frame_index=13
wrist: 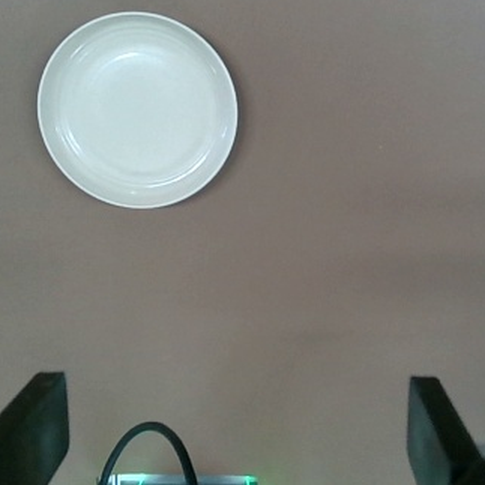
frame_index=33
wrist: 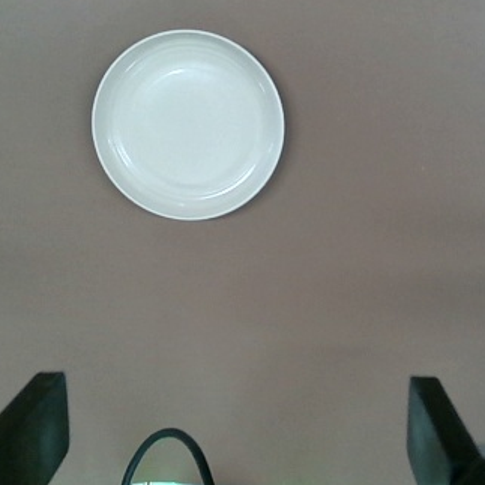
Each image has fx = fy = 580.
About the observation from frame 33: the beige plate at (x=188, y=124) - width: 20.1 centimeters
